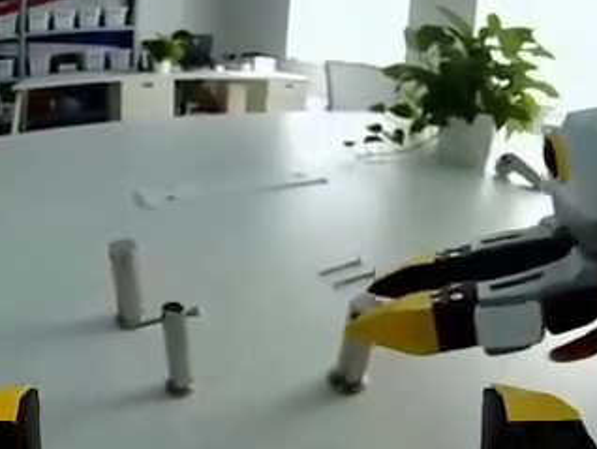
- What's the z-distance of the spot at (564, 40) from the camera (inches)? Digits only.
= 73.9
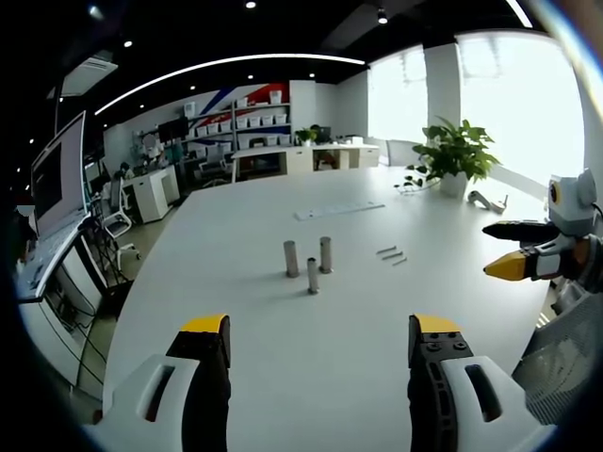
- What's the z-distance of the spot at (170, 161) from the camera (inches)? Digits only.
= 122.1
